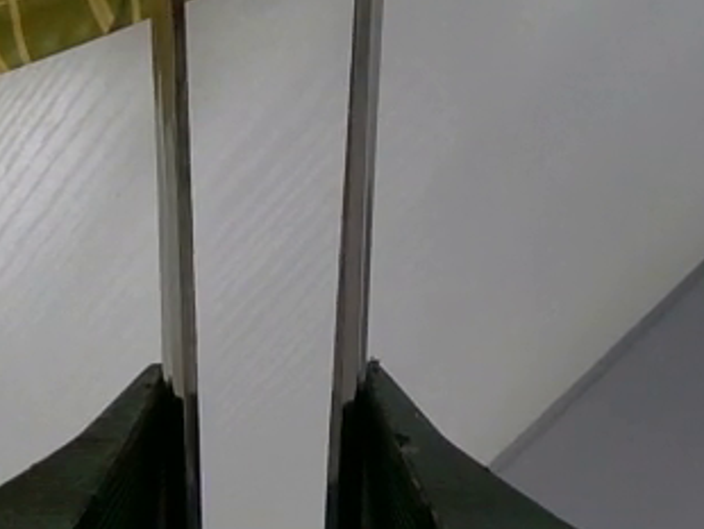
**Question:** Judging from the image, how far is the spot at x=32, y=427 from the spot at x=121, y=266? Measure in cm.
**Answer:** 6.5 cm

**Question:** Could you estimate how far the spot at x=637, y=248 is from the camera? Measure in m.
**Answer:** 0.312 m

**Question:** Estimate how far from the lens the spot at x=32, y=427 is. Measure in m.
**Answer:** 0.280 m

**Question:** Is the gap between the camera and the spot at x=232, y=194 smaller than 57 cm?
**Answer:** yes

